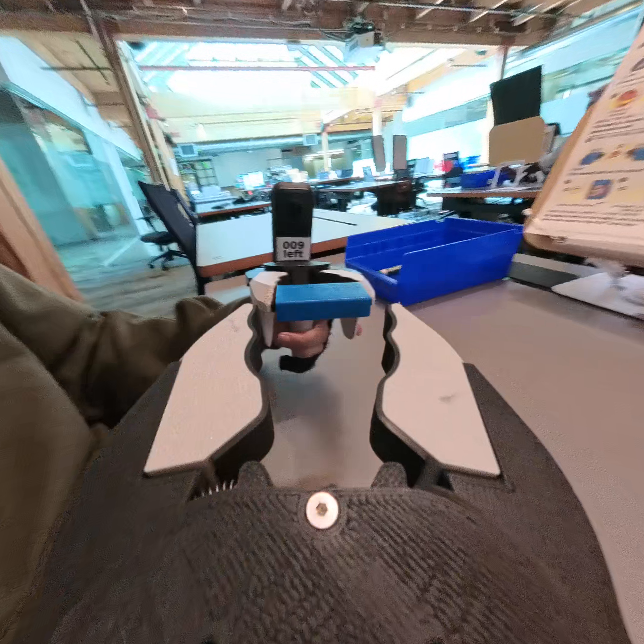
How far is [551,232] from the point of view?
41.7 cm

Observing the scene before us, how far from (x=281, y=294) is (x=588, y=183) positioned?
1.659 ft

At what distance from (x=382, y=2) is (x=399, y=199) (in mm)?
3093

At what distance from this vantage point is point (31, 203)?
13.031ft

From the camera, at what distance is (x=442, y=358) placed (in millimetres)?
92

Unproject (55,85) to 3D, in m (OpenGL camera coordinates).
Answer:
(-4.186, 3.712, -4.239)

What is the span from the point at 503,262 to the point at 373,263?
26.3 centimetres

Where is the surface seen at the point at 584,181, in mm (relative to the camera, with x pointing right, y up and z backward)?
(388, 207, -399)

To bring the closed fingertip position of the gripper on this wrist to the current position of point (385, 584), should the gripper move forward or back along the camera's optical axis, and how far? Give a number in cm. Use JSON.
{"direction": "back", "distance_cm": 10.3}

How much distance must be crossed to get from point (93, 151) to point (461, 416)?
713.1 cm

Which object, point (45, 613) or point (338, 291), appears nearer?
point (45, 613)

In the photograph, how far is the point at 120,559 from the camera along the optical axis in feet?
0.144

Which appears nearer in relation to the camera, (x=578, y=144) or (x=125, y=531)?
(x=125, y=531)

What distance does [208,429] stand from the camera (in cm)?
6.8

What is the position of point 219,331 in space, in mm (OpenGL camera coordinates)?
(-40, -4, -105)

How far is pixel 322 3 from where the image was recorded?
13.162 ft

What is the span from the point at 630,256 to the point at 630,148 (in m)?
0.156

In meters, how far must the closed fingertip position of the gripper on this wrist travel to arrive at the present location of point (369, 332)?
0.300

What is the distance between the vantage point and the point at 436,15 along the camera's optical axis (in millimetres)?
4752

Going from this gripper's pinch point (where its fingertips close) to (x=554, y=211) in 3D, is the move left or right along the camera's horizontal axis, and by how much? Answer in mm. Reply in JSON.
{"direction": "right", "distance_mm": 363}

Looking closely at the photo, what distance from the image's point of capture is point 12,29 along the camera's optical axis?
3.227m

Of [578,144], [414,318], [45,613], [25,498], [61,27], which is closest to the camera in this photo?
[45,613]

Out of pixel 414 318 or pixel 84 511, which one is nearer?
pixel 84 511

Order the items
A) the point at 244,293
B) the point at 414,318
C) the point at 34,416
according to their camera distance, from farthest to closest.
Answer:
the point at 244,293
the point at 34,416
the point at 414,318

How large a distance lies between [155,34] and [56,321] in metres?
5.595

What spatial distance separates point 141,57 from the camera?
431.5cm

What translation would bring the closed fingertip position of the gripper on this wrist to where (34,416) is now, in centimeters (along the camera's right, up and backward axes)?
(-22.8, -8.3, -7.0)
